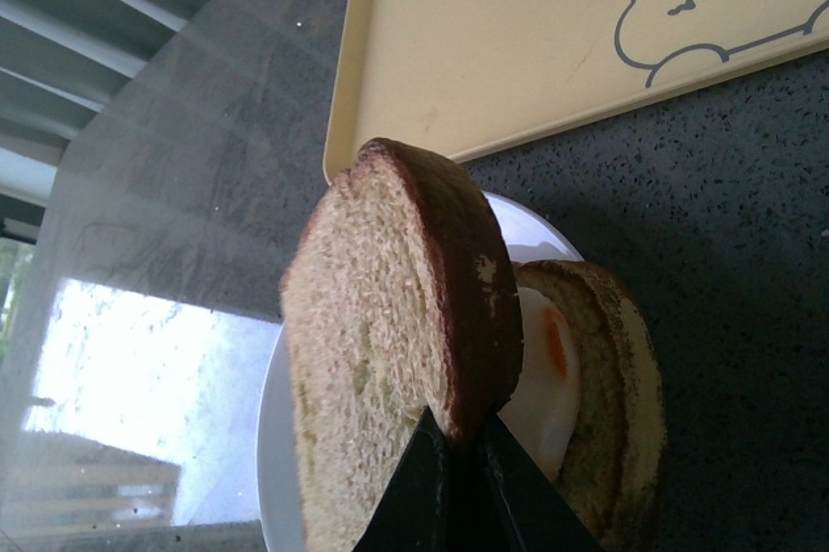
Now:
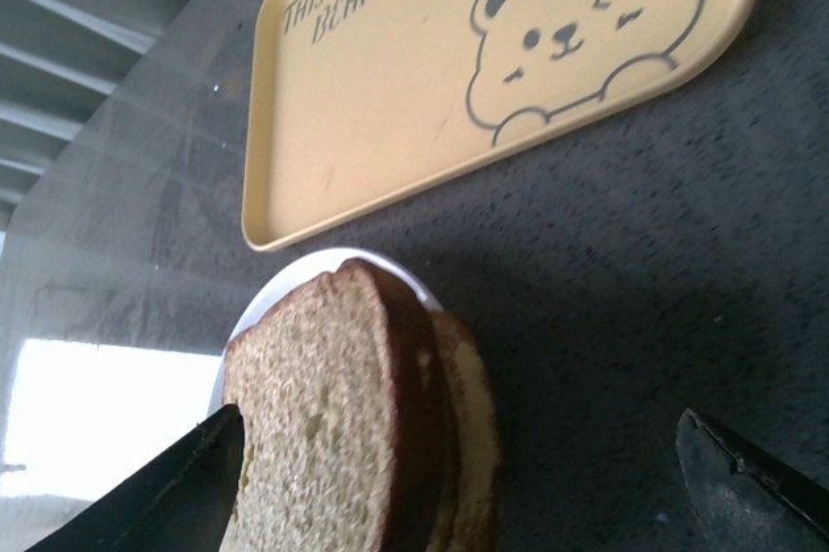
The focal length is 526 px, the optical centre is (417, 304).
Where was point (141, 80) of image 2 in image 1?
[214, 17]
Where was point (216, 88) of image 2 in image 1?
[299, 24]
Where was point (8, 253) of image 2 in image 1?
[58, 188]
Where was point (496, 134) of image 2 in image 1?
[652, 75]
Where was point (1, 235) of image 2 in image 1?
[53, 171]
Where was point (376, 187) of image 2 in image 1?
[489, 131]
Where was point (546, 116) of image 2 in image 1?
[724, 53]
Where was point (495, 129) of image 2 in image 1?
[651, 69]
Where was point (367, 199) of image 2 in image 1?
[476, 143]
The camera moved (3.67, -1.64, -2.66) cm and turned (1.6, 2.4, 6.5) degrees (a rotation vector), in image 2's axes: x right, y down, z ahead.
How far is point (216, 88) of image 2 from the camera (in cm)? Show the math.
In image 1: (299, 24)
Lens distortion: small
With the camera's turn undone = (299, 24) rotated by (-1.6, -2.4, -6.5) degrees = (247, 56)
Disparity in y = 56 - 88 = -32 px
Pixels from centre = 56 - 304 = -248 px
Depth = (focal length × move down - pixels from centre × move ahead) / disparity = (526 × (-1.64) - (-248) × (-2.66)) / (-32) = (-862.64 - 659.68) / (-32) = -1522.32 / (-32) = 47.6 cm
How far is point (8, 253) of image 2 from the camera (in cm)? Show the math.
In image 1: (58, 188)
Lens distortion: small
With the camera's turn undone = (58, 188) rotated by (-1.6, -2.4, -6.5) degrees = (16, 244)
Disparity in y = 244 - 253 = -9 px, too small to triangulate
Estimated depth ≈ 99.9 cm
